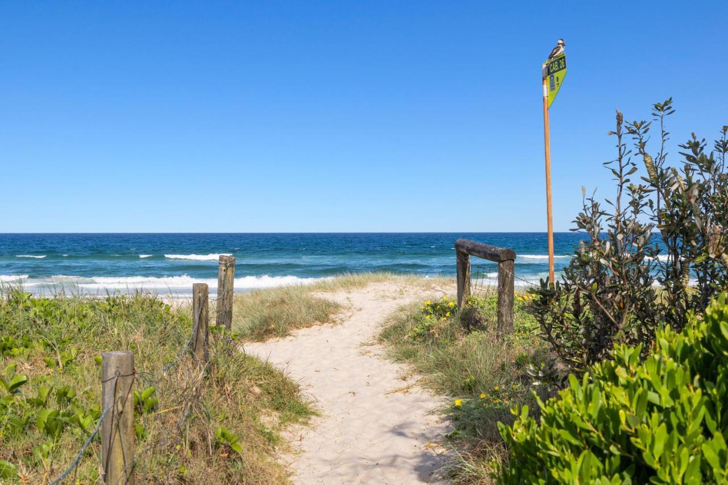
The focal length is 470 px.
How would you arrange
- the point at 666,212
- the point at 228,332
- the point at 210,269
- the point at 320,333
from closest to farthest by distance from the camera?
the point at 666,212 < the point at 228,332 < the point at 320,333 < the point at 210,269

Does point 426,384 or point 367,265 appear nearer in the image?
point 426,384

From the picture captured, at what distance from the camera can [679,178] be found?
9.50 ft

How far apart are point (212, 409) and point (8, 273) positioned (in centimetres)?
3055

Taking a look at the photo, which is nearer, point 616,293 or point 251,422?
point 616,293

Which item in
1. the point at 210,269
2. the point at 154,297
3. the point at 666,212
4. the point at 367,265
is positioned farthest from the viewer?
the point at 367,265

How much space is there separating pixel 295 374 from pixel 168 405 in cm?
313

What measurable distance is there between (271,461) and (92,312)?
2.79 metres

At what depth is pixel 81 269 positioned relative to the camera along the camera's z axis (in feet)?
95.5

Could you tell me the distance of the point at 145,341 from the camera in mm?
4652

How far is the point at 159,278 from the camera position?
24.5m

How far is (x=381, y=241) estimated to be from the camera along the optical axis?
2670 inches

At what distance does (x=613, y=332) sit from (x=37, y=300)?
5727mm

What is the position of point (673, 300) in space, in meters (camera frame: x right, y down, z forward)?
(1.99, 0.37, 3.03)

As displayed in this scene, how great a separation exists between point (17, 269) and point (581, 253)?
35.1m

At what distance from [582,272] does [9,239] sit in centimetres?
9708

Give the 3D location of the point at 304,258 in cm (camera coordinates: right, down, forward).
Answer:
(-491, 136, 3878)

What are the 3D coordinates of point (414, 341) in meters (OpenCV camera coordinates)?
(0.76, 1.48, 7.01)

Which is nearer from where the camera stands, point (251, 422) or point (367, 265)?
point (251, 422)

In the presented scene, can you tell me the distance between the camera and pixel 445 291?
39.0ft

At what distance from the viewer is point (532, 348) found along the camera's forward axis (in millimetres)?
5691

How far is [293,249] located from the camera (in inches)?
1900

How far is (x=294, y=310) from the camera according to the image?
9.20 meters
